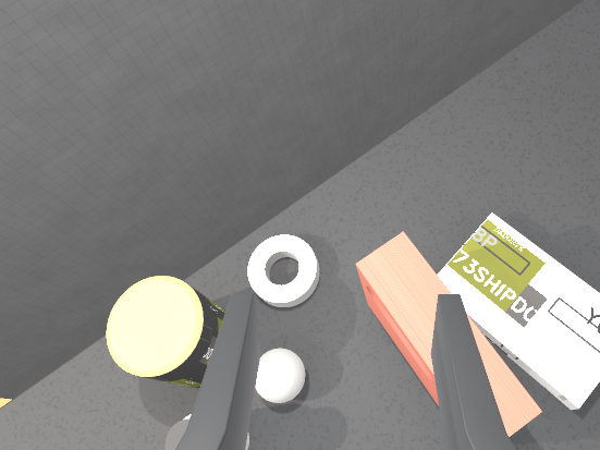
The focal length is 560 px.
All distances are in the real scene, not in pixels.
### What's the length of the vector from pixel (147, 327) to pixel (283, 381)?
11.7 cm.

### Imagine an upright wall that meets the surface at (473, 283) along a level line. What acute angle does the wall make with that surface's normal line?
0°.

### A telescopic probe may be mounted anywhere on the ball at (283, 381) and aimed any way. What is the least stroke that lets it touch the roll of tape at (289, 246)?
4.0 cm.

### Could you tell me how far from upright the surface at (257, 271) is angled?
90°.

